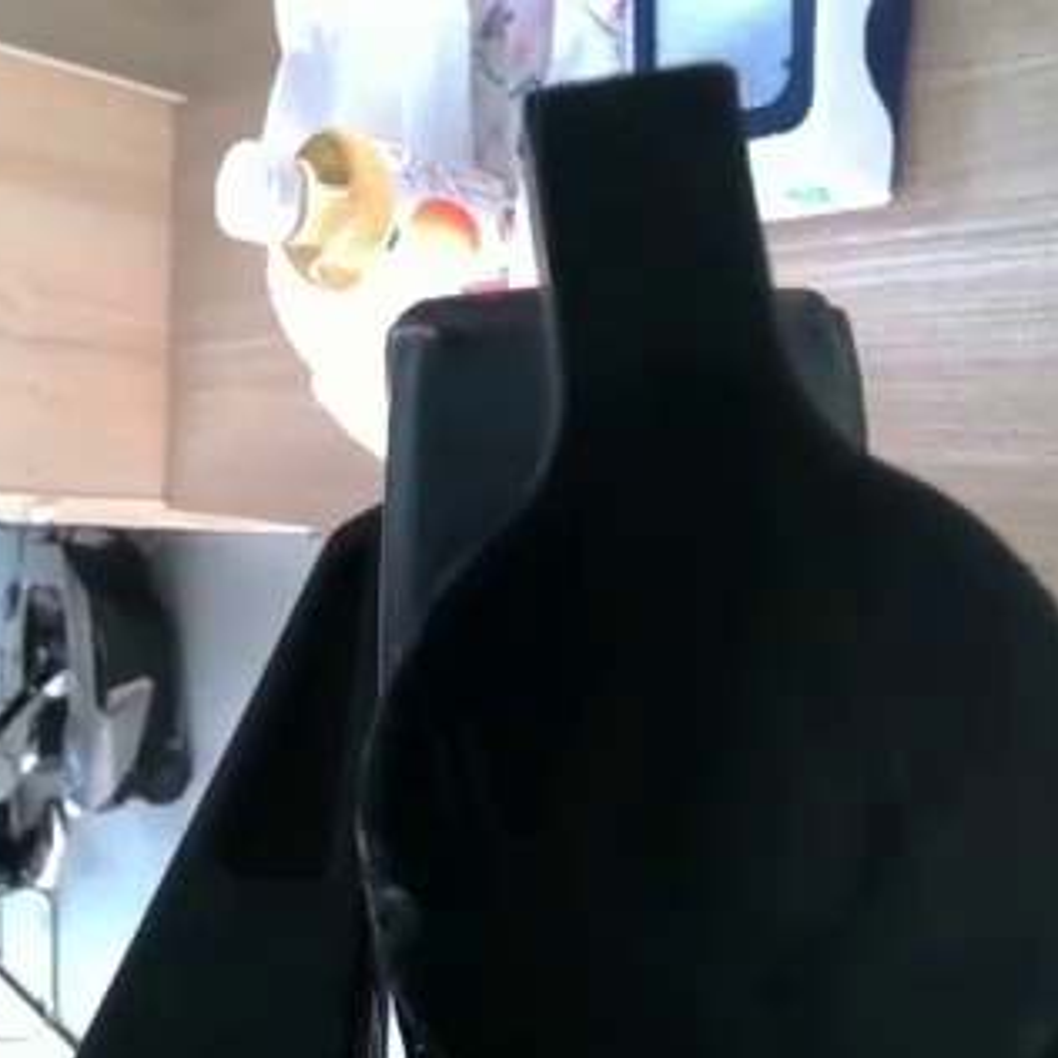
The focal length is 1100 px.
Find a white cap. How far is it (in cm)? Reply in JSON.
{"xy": [262, 179], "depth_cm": 45.7}
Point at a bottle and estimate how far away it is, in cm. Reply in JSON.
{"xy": [366, 212], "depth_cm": 47.5}
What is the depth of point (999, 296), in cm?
38.5
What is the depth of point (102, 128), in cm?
83.6
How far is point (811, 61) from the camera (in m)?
0.393
